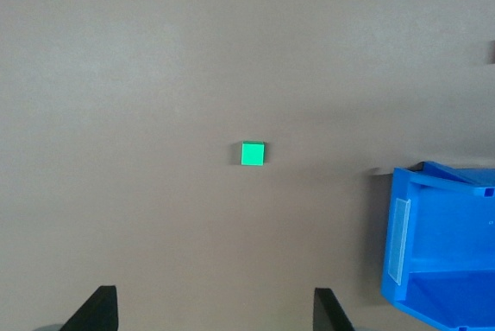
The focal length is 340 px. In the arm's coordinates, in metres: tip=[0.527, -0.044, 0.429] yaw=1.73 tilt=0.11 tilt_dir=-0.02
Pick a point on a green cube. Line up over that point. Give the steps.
Green cube: at (253, 152)
Spot straight below the gripper: (236, 170)
Offset right in the picture ≈ 0.029 m
Offset up in the picture ≈ 0.032 m
Picture right, in the arm's axes = (cos(yaw), sin(yaw)) = (cos(1.73), sin(1.73)) = (-0.159, 0.987)
Picture up, in the arm's axes = (-sin(yaw), cos(yaw)) = (-0.987, -0.159)
Move = offset right · picture right + offset up · picture up = 0.029 · (-0.159, 0.987) + 0.032 · (-0.987, -0.159) = (-0.036, 0.024) m
Goal = tip + move = (0.527, -0.044) + (-0.036, 0.024) = (0.491, -0.020) m
Length of the move = √((-0.036)² + 0.024²) = 0.043 m
Already lined up (within 0.02 m)? 0.043 ≥ 0.02, so no
